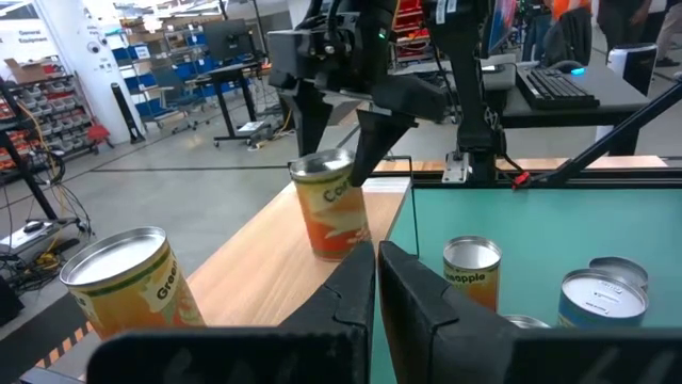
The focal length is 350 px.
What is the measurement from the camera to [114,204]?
3268mm

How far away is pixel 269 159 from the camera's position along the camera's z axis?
12.216 ft

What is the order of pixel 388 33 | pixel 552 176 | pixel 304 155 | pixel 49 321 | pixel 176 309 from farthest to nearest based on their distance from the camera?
pixel 49 321 → pixel 552 176 → pixel 304 155 → pixel 388 33 → pixel 176 309

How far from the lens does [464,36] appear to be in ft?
1.681

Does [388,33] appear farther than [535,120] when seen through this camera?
No

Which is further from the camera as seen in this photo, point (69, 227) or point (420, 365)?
point (69, 227)

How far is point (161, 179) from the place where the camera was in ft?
12.078

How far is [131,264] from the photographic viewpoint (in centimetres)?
23.5

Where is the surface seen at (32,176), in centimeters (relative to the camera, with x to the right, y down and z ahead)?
(-252.1, -15.2, 276.2)

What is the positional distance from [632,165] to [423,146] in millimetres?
2768

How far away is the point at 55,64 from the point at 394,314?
6.223 meters

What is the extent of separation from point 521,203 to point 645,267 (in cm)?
22.3

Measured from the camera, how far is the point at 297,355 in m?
0.035

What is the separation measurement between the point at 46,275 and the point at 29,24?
4.011 meters

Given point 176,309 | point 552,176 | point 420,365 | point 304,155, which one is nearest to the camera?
point 420,365

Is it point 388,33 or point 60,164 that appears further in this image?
point 60,164

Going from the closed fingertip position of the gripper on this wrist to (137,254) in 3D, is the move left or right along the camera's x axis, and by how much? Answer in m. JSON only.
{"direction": "left", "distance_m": 0.157}

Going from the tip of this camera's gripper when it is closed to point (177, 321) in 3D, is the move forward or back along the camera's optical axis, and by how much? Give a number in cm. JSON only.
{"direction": "forward", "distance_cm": 14.4}

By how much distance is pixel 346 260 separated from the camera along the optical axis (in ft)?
0.290

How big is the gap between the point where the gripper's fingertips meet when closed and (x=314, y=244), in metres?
0.261

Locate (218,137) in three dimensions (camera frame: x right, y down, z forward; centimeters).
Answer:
(-170.8, -79.4, 470.3)

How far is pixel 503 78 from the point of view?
3.421 ft

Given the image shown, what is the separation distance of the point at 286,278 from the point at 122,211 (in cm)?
336.3

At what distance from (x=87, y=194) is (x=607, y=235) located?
4393 mm

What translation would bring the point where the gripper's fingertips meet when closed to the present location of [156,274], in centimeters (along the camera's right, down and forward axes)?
(-14.0, 3.6, 12.7)

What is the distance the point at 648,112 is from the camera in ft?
1.947

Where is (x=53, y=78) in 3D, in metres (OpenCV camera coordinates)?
(-3.869, -1.557, 4.551)
